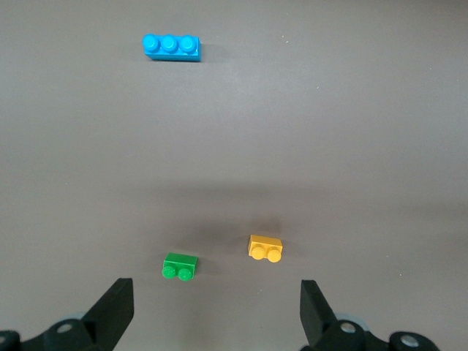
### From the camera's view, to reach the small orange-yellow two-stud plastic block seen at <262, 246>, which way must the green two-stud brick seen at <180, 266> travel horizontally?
right

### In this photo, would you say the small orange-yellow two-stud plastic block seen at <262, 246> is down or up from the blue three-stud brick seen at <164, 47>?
down

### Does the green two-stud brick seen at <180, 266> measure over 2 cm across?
yes

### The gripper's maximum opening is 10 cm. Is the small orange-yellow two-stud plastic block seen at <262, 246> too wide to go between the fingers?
no

